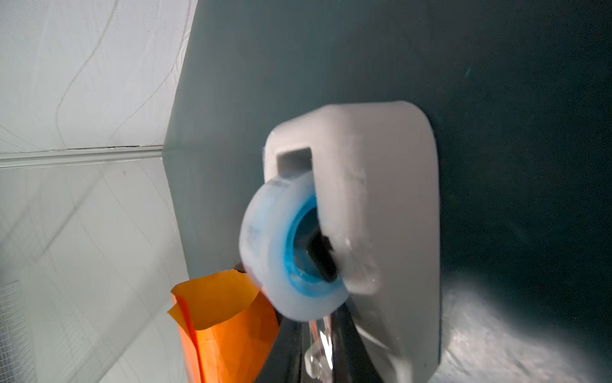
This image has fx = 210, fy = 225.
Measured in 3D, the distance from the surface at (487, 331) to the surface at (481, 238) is 3.7 centimetres.
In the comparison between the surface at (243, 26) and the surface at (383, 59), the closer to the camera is the surface at (383, 59).
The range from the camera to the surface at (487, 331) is 8.9 centimetres.
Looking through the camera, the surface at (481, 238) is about 8.6 centimetres away.
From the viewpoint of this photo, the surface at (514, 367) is 8.3 centimetres away.
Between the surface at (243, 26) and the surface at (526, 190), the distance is 24.5 centimetres.
